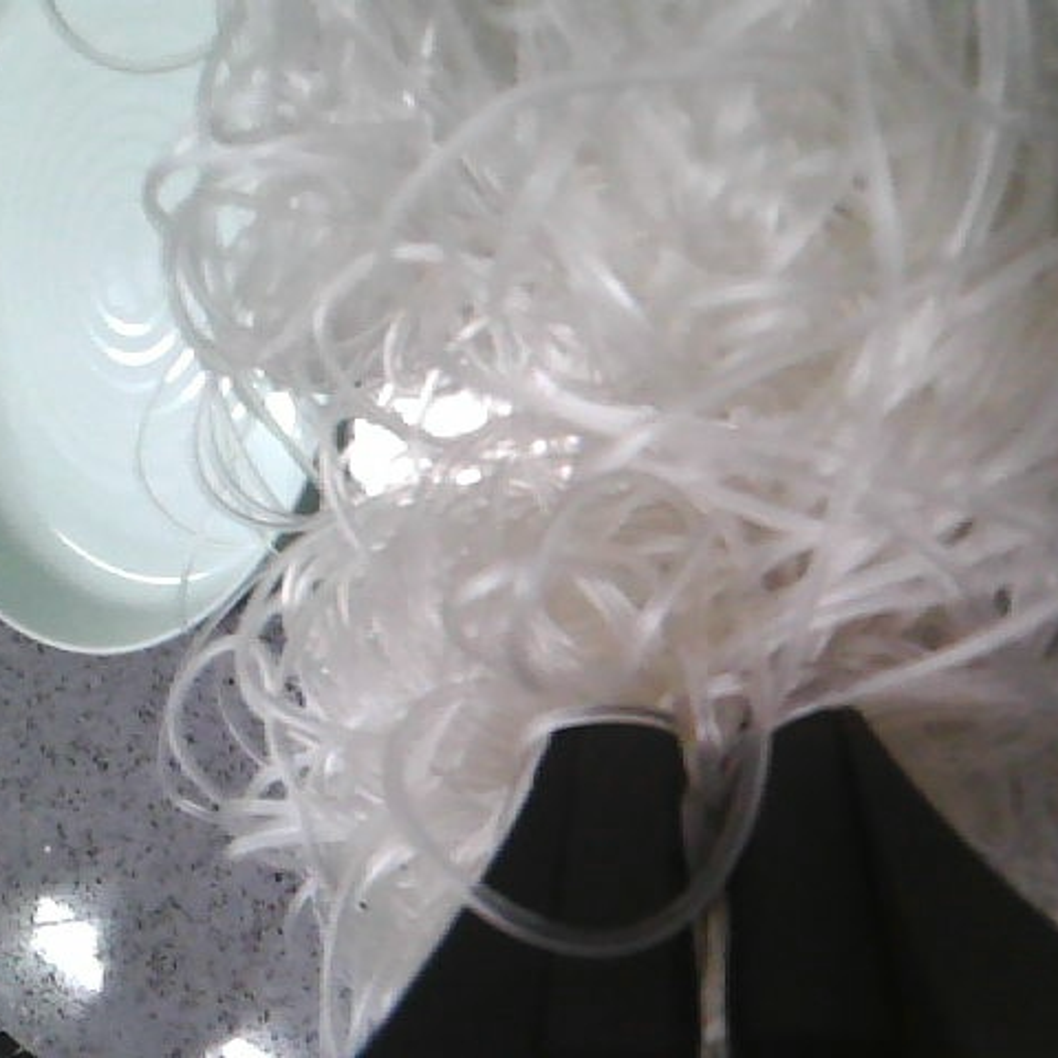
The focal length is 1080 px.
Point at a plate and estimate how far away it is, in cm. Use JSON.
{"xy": [109, 549], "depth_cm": 27.4}
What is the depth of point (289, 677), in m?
0.179
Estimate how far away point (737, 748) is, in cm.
9.8
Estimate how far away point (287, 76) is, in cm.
14.8
